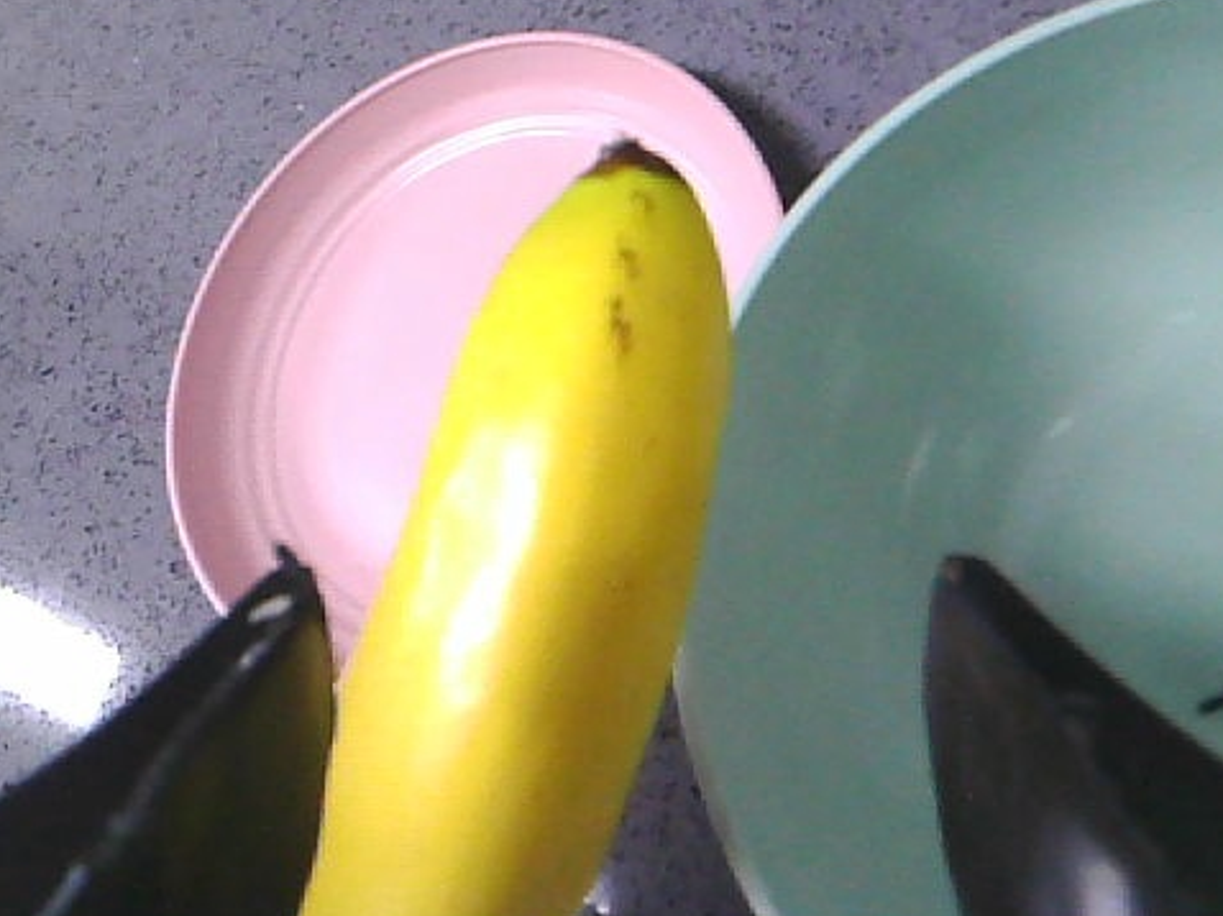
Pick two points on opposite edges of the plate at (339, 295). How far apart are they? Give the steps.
Actual size ≈ 19.4 cm
Edges: (179, 531), (679, 70)
Size in the image = √((679 − 179)² + (531 − 70)²) = 680 px
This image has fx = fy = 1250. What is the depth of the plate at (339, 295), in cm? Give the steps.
Distance = focal length × actual size ÷ size in the image = 1250 × 19.4 ÷ 680 = 35.7 cm
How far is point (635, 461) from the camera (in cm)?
14.7
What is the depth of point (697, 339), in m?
0.157
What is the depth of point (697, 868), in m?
0.282
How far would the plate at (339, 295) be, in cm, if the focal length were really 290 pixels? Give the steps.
Distance = focal length × actual size ÷ size in the image = 290 × 19.4 ÷ 680 = 8.3 cm
